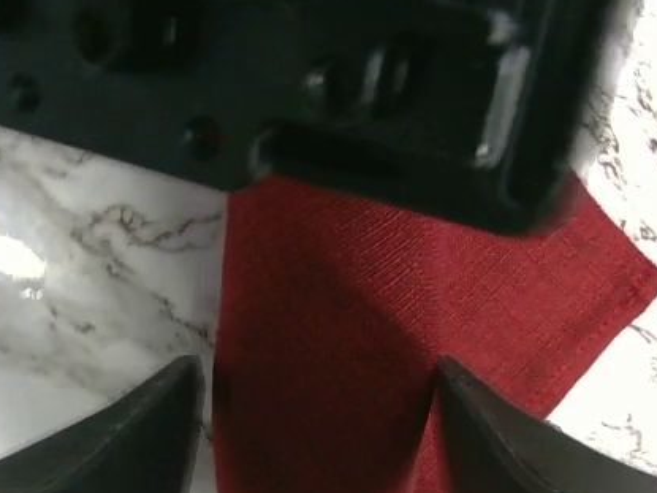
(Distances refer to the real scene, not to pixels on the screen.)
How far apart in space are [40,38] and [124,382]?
0.389ft

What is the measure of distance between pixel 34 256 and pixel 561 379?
153 millimetres

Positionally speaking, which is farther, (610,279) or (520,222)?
(610,279)

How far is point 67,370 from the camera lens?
0.155 m

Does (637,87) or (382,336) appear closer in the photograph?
(382,336)

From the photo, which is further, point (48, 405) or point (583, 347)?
point (583, 347)

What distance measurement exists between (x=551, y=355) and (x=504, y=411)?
9.1cm

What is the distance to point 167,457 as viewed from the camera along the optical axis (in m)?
0.123

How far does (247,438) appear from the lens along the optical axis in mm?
140

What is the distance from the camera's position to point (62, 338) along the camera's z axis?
0.503 ft

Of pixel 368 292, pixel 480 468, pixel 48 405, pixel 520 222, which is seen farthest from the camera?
pixel 48 405

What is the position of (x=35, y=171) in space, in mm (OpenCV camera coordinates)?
(-68, -17, 146)

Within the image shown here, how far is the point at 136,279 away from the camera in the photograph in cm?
15.5

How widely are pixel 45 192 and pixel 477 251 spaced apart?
0.112 meters

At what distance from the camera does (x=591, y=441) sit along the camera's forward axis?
0.198 m

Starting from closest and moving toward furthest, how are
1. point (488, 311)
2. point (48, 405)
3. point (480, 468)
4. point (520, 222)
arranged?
point (520, 222) < point (480, 468) < point (48, 405) < point (488, 311)

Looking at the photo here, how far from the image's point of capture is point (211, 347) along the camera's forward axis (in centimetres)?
16.3

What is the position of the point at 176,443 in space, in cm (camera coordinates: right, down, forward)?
(-3.2, 4.2, 13.0)

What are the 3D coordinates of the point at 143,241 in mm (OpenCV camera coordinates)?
(-46, -1, 154)

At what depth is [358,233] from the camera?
0.132 metres

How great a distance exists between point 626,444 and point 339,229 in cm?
13.9

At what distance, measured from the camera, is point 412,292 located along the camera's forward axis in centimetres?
13.7

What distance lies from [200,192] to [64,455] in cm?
8.1
